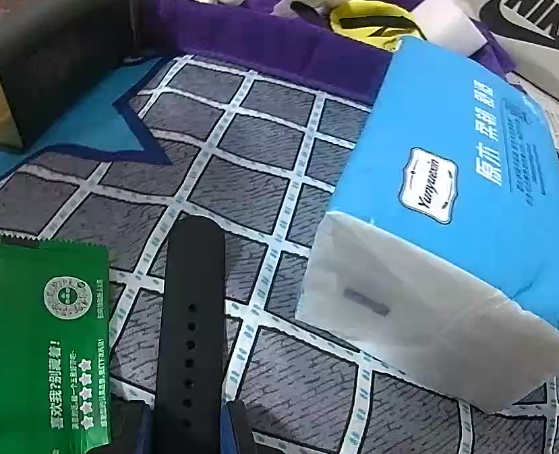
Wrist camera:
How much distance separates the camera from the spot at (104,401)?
Approx. 10.6cm.
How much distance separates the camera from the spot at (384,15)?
Approx. 28.8cm.
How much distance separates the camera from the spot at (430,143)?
Approx. 12.6cm.
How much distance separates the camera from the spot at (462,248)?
Approx. 10.1cm.
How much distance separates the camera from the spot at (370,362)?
Approx. 13.4cm.
